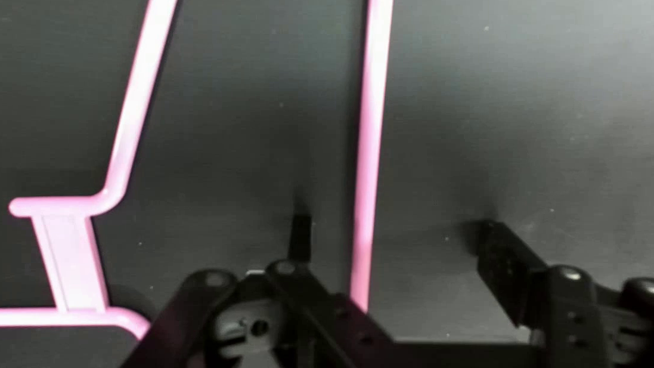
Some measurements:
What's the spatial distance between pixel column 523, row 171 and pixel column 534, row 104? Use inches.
1 in
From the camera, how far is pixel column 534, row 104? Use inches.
6 in
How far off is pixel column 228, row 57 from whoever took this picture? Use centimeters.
14 cm
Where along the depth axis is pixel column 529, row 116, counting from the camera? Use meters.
0.15 m
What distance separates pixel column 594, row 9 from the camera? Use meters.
0.14 m
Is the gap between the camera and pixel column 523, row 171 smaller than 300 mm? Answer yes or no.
Yes
